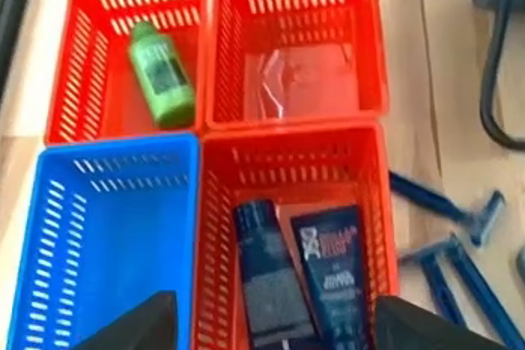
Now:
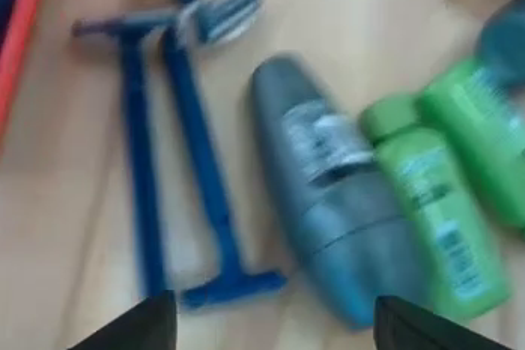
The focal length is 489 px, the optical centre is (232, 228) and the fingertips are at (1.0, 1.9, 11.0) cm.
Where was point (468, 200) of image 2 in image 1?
out of view
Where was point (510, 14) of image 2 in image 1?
out of view
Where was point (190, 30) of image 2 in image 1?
[466, 239]
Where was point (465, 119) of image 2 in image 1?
out of view
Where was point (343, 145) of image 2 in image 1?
out of view
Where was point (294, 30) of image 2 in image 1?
out of view
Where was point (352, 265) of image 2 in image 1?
out of view
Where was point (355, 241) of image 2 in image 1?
out of view
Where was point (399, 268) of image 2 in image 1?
out of view
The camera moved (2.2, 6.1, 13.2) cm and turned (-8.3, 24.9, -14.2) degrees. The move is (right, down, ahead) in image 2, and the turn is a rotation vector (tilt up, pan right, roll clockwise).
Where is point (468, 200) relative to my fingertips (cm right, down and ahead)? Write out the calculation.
Same point in image 1: out of view, so can't triangulate
Estimated depth: about 20.1 cm
Right of the camera = (x - centre x) * depth / focal length = (468 - 232) * 20.1 / 489 = 9.7 cm
Down from the camera = (y - centre y) * depth / focal length = (200 - 228) * 20.1 / 489 = -1.2 cm
From the fingertips = (right, down, depth) - fingertips = (9.7, -1.2, 20.1) - (1.0, 1.9, 11.0) = (8.7, -3.1, 9.1) cm
Between the fingers? no
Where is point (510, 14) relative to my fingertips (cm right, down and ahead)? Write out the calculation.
Same point in image 1: out of view, so can't triangulate
Estimated depth: about 23.1 cm
Right of the camera: about 13.3 cm
Down from the camera: about -10.3 cm
From the fingertips = (right, down, depth) - fingertips = (13.3, -10.3, 23.1) - (1.0, 1.9, 11.0) = (12.3, -12.2, 12.1) cm
Between the fingers? no
